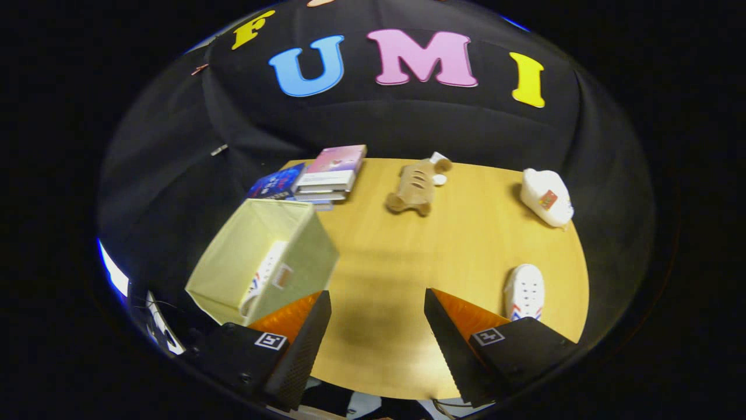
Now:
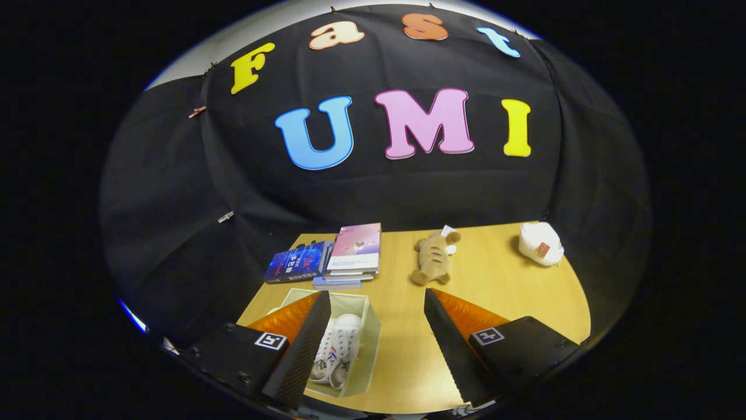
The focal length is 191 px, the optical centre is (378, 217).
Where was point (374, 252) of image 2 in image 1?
[348, 169]
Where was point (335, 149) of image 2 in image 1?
[325, 77]
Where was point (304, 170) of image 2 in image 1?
[293, 98]
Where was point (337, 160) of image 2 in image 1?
[326, 86]
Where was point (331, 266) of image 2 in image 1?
[301, 182]
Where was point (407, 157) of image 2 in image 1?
[400, 84]
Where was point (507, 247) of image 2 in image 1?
[507, 192]
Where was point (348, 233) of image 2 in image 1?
[330, 153]
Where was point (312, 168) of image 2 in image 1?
[301, 95]
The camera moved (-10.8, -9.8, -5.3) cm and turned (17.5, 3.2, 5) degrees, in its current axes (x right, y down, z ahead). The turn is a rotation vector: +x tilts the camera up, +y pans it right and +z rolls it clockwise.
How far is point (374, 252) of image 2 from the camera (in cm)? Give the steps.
Same point in image 1: (348, 169)
Lens distortion: too large to triangulate
Estimated depth ≈ 59.4 cm
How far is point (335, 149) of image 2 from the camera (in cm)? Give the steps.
Same point in image 1: (325, 77)
Lens distortion: too large to triangulate
Estimated depth ≈ 72.2 cm
